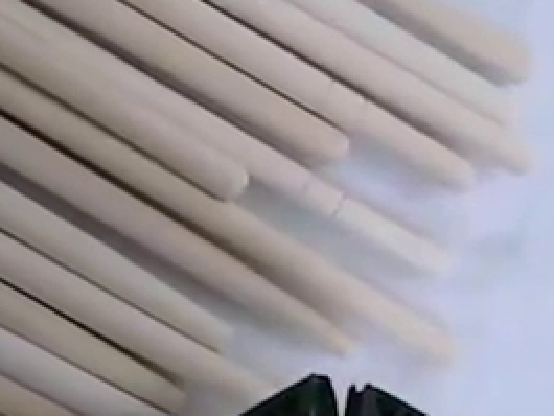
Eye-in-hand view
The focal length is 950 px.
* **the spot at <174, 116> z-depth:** 15.0 cm
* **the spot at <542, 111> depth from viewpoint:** 16.7 cm
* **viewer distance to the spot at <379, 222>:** 15.7 cm
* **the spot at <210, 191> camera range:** 15.1 cm
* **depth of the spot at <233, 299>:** 15.2 cm
